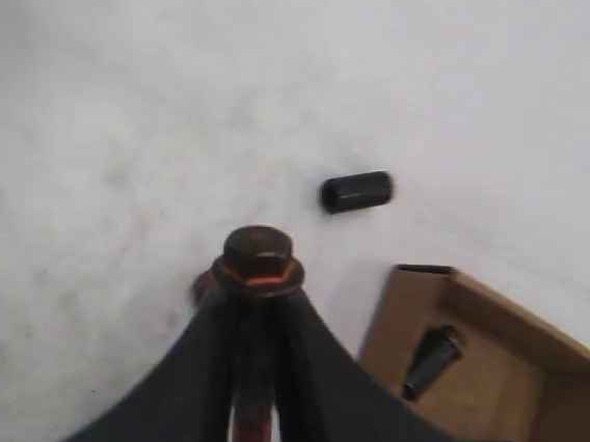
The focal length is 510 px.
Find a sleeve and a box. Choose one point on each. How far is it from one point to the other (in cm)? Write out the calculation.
Sleeve: pixel (356, 192), depth ≈ 24.2 cm
Box: pixel (392, 336), depth ≈ 24.7 cm
Gap across the image ≈ 7.2 cm
Depth gap = 24.7 − 24.2 = 0.5 cm
Total distance = √(gap across the image² + depth gap²) = √(7.2² + 0.5²) = 7.2 cm
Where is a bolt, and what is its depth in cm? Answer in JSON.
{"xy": [258, 256], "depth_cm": 10.0}
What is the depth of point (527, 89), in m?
0.321
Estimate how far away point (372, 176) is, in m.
0.249
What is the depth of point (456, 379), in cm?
28.7
